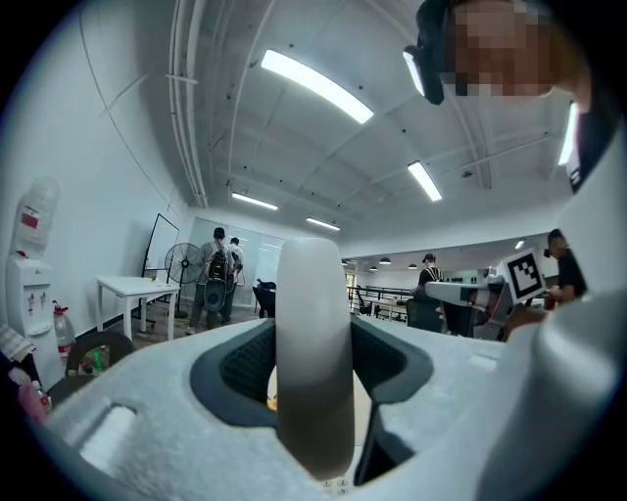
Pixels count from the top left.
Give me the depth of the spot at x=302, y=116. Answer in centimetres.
Approximately 205.0 centimetres
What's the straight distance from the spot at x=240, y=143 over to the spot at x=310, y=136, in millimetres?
Approximately 1526 millimetres
